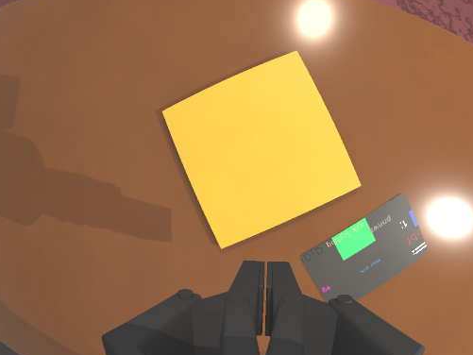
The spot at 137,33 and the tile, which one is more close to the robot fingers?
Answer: The tile.
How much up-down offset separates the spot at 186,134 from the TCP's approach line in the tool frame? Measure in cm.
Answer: 7 cm up.
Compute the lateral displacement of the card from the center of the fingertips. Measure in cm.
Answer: 7 cm right.
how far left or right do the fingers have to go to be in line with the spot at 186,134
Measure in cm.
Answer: 5 cm left.
